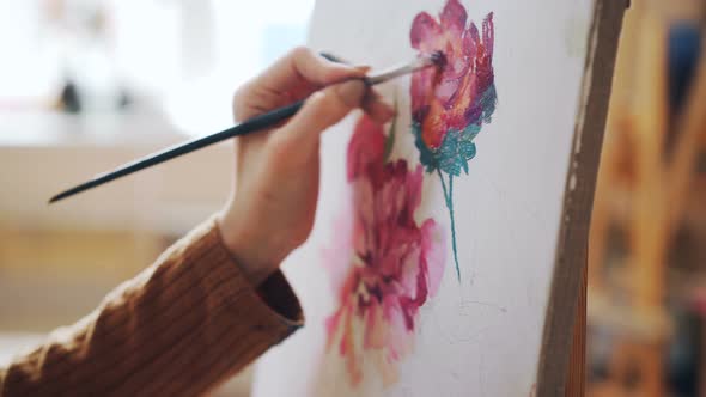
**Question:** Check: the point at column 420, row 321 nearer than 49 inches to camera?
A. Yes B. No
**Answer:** A. Yes

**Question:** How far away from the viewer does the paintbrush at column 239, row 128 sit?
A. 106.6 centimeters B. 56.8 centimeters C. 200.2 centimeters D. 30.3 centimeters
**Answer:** B. 56.8 centimeters

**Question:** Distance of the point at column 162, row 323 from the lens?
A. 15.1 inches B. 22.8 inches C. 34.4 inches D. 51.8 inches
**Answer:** B. 22.8 inches

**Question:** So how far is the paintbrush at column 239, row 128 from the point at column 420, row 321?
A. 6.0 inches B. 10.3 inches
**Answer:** A. 6.0 inches

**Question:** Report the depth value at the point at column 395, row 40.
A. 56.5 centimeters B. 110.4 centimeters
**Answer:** A. 56.5 centimeters

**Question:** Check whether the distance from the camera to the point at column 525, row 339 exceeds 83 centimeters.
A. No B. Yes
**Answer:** A. No

